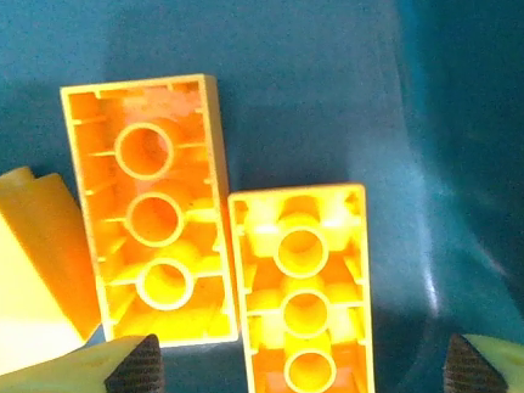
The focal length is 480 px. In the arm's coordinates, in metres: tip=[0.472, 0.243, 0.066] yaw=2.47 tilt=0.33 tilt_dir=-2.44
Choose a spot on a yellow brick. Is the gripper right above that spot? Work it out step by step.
Yellow brick: pixel (302, 306)
Spot straight below the gripper: (297, 311)
Error right in the picture ≈ 0.001 m
Error up in the picture ≈ 0.000 m
Picture right, in the arm's axes = (cos(yaw), sin(yaw)) = (cos(2.47), sin(2.47)) = (-0.783, 0.622)
Picture up, in the arm's axes = (-sin(yaw), cos(yaw)) = (-0.622, -0.783)
Move = error right × picture right + error up × picture up = 0.001 × (-0.783, 0.622) + 0.000 × (-0.622, -0.783) = (-0.001, 0.001) m
New position = tip + move = (0.472, 0.243) + (-0.001, 0.001) = (0.471, 0.244) m
Distance to move = √((-0.001)² + 0.001²) = 0.001 m
Lined up (within 0.02 m)? 0.001 < 0.02, so yes
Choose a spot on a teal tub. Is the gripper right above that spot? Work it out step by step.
Teal tub: pixel (514, 68)
Spot straight below the gripper: (297, 311)
Error right in the picture ≈ 0.040 m
Error up in the picture ≈ 0.056 m
Picture right, in the arm's axes = (cos(yaw), sin(yaw)) = (cos(2.47), sin(2.47)) = (-0.783, 0.622)
Picture up, in the arm's axes = (-sin(yaw), cos(yaw)) = (-0.622, -0.783)
Move = error right × picture right + error up × picture up = 0.040 × (-0.783, 0.622) + 0.056 × (-0.622, -0.783) = (-0.066, -0.019) m
New position = tip + move = (0.472, 0.243) + (-0.066, -0.019) = (0.406, 0.224) m
Distance to move = √((-0.066)² + (-0.019)²) = 0.069 m
Lined up (within 0.02 m)? 0.069 ≥ 0.02, so no
